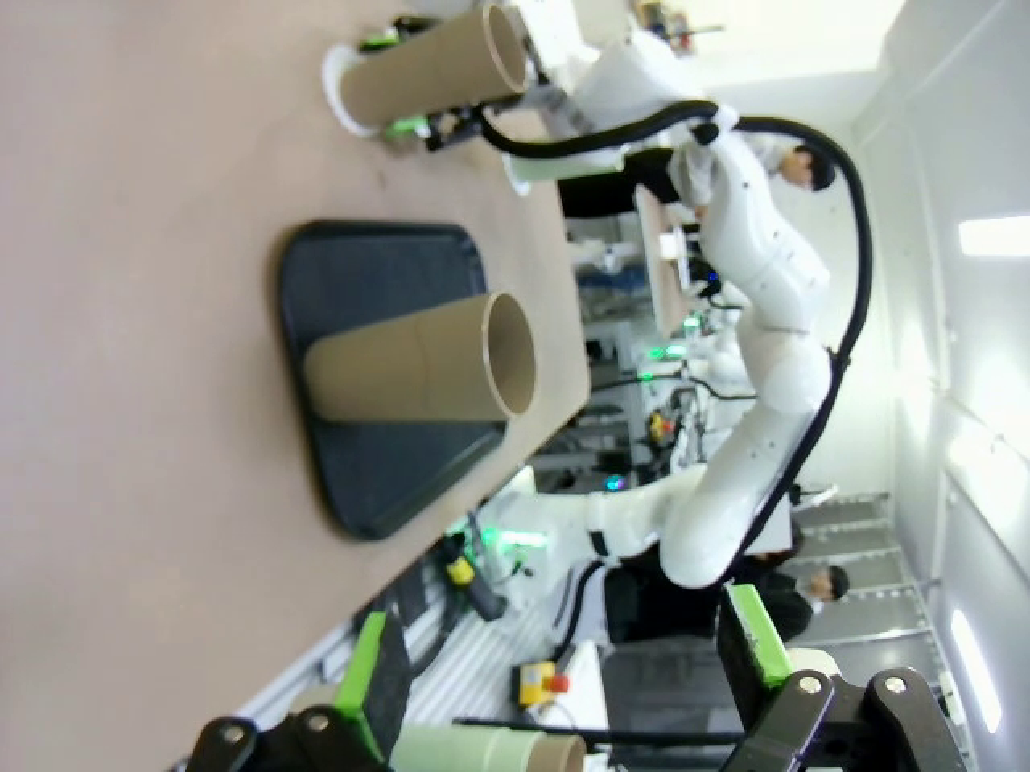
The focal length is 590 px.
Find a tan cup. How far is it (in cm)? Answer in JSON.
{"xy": [419, 370], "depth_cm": 36.5}
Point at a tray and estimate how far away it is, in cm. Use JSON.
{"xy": [379, 274], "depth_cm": 51.7}
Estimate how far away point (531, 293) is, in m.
0.870
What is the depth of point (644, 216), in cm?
205.5
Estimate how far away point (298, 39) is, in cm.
42.0
